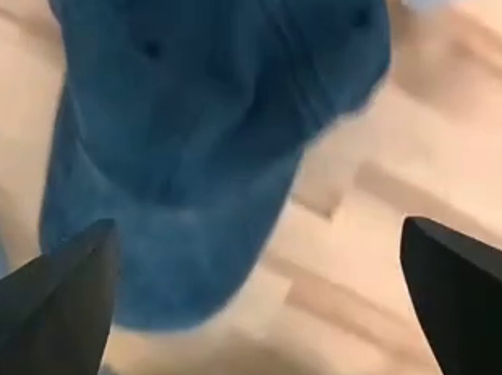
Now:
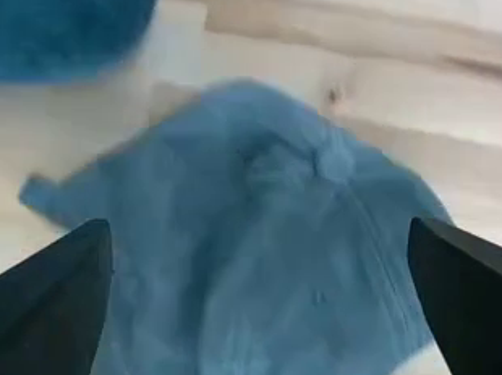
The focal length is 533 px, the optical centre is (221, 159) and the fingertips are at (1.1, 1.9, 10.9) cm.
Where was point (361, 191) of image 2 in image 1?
out of view
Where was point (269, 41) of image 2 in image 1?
[333, 324]
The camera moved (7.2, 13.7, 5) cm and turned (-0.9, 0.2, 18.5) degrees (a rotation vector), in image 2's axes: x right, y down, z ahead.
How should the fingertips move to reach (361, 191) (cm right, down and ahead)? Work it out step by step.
In image 1: out of view, so can't triangulate
Estimated depth ≈ 23.9 cm
Right of the camera = (x − centre x) × depth ÷ focal length = (361 − 221) × 23.9 ÷ 533 = 6.3 cm
Down from the camera = (y − centre y) × depth ÷ focal length = (191 − 159) × 23.9 ÷ 533 = 1.4 cm
From the fingertips = (right, down, depth) − fingertips = (6.3, 1.4, 23.9) − (1.1, 1.9, 10.9) = (5.2, -0.5, 13.0) cm
Would the fingertips close on that exact spot? no
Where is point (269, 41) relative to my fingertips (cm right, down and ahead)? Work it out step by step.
In image 1: (333, 324)
Lens distortion: small
Corrected for the turn = (333, 324) rotated by (0.9, -0.2, -18.5) degrees = (376, 271)
Shift in y = 271 − 41 = 230 px
Pixels from centre = 271 − 159 = 112 px
Depth = (focal length × move down − pixels from centre × move ahead) ÷ shift = (533 × 13.7 − 112 × 5) ÷ 230 = (7302.1 − 560) ÷ 230 = 6742.1 ÷ 230 = 29.3 cm
Right of the camera = (x − centre x) × depth ÷ focal length = (269 − 221) × 29.3 ÷ 533 = 2.6 cm
Down from the camera = (y − centre y) × depth ÷ focal length = (41 − 159) × 29.3 ÷ 533 = -6.5 cm
From the fingertips = (right, down, depth) − fingertips = (2.6, -6.5, 29.3) − (1.1, 1.9, 10.9) = (1.5, -8.4, 18.4) cm
Would the fingertips close on that exact spot? no
